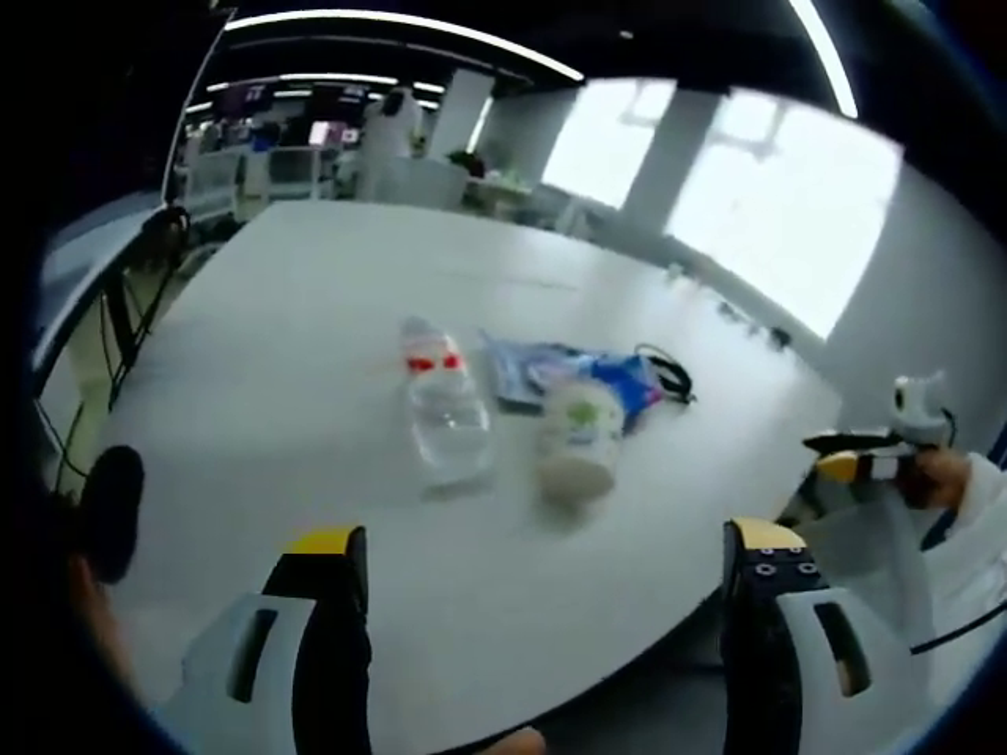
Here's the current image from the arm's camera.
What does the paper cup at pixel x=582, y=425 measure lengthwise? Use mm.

99 mm, roughly.

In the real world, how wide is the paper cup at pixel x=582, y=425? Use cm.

My estimate is 6.1 cm.

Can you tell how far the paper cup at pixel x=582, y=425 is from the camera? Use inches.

Around 9.7 in.

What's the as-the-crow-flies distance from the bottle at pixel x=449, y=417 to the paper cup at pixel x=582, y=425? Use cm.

9.8 cm or so.

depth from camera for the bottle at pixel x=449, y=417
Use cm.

I'd say 23.2 cm.

